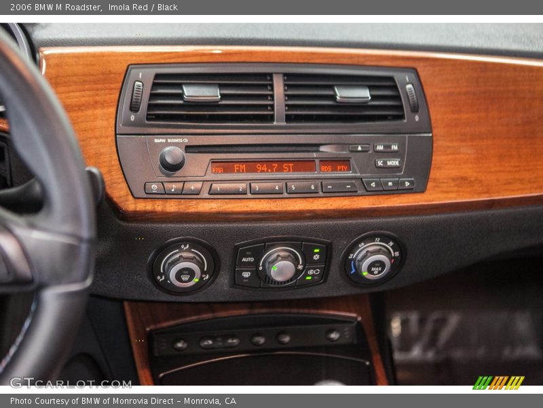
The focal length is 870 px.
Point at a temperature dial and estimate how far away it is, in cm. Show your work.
Position in the image: (183, 266)
Edges: (152, 272), (214, 262)
Apparent span = √((214 − 152)² + (272 − 262)²) = 63 px
Physical span ≈ 5.6 cm
Distance from the camera = focal length × physical span ÷ apparent span = 870 × 5.6 ÷ 63 = 77.3 cm
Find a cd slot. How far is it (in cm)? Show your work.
Position in the image: (252, 148)
Edges: (184, 149), (319, 148)
Apparent span = √((319 − 184)² + (149 − 148)²) = 135 px
Physical span ≈ 11.7 cm
Distance from the camera = focal length × physical span ÷ apparent span = 870 × 11.7 ÷ 135 = 75.4 cm
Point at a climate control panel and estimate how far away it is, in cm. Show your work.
Position in the image: (277, 264)
Edges: (151, 268), (403, 258)
Apparent span = √((403 − 151)² + (268 − 258)²) = 252 px
Physical span ≈ 22.7 cm
Distance from the camera = focal length × physical span ÷ apparent span = 870 × 22.7 ÷ 252 = 78.4 cm
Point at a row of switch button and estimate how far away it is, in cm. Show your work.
Position in the image: (277, 188)
Edges: (144, 188), (413, 183)
Apparent span = √((413 − 144)² + (188 − 183)²) = 269 px
Physical span ≈ 23.3 cm
Distance from the camera = focal length × physical span ÷ apparent span = 870 × 23.3 ÷ 269 = 75.4 cm
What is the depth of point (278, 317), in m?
0.907
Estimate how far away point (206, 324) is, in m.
0.899
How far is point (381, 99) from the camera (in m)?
0.778
